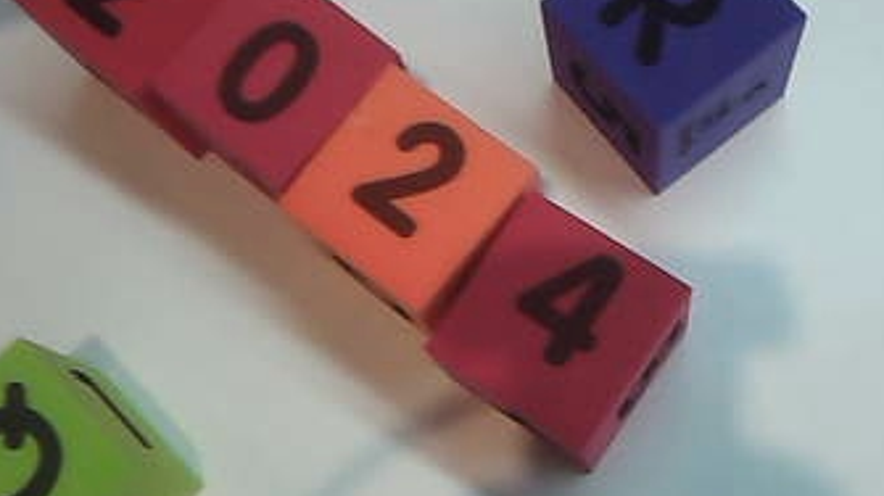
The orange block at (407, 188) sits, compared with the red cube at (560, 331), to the left in the photo.
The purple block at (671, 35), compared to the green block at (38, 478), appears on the right side in the image.
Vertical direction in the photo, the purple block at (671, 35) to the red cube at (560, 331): down.
